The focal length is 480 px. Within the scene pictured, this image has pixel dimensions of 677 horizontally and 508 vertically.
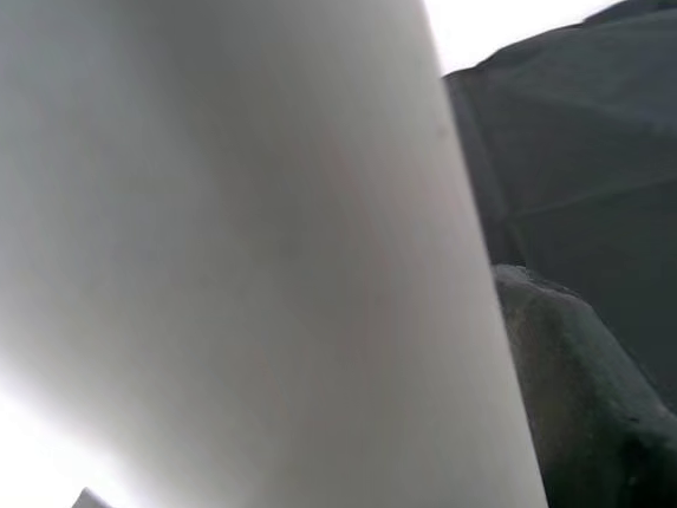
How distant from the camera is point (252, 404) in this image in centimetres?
5.2

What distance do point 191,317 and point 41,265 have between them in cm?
1.6

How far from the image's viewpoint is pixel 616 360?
0.06 m

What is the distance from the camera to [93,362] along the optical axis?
0.173 ft

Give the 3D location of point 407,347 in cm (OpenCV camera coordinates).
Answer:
(0.7, 1.0, 5.3)

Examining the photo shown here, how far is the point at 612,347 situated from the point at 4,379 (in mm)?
76

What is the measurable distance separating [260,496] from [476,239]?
4.2cm

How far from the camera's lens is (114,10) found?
0.04 m

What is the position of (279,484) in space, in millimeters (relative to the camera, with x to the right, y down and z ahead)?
(-7, 26, 55)

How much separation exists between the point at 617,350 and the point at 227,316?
50mm

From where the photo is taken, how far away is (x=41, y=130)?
0.145 feet

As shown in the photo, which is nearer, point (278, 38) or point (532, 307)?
point (278, 38)

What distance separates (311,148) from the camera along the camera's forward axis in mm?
48

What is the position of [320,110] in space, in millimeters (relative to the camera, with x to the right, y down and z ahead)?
(-2, -14, 48)

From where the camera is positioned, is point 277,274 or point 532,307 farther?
point 532,307

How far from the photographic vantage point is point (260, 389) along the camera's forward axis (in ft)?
0.17

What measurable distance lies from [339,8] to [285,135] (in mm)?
16

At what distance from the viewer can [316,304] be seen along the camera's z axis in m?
0.05

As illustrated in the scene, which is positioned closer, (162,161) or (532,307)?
(162,161)

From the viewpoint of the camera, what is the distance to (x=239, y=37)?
0.04m
